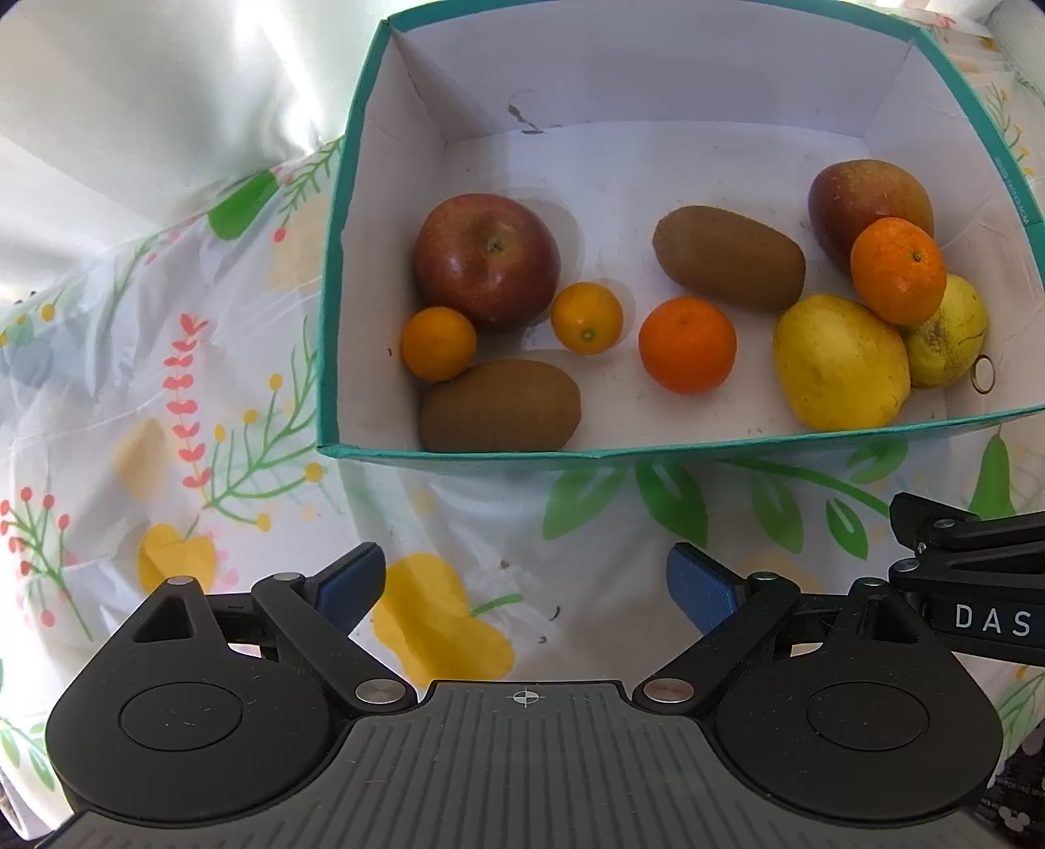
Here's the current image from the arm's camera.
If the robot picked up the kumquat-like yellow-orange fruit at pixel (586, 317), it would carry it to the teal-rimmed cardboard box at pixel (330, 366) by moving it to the left in the frame.
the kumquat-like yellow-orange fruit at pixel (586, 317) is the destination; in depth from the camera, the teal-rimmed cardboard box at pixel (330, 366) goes farther
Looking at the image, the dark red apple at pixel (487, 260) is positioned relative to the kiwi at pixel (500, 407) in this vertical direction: up.
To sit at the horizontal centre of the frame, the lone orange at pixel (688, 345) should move left.
